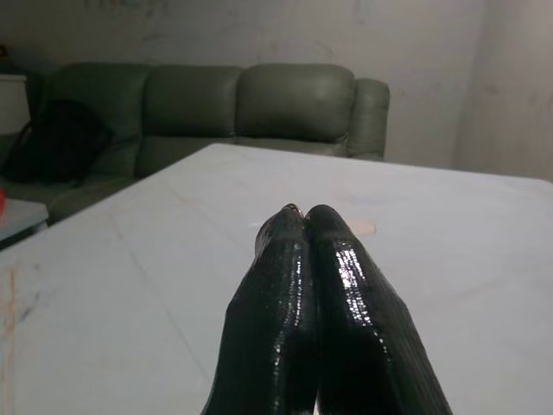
From the camera's point of view, is the surface at (66, 227) more than 40 inches away? no
The surface at (130, 284) — depth? Give it in inches. 13.3
Taking depth into account, what's the distance between the surface at (146, 224) and the surface at (66, 227)? Give it in inches. 3.8
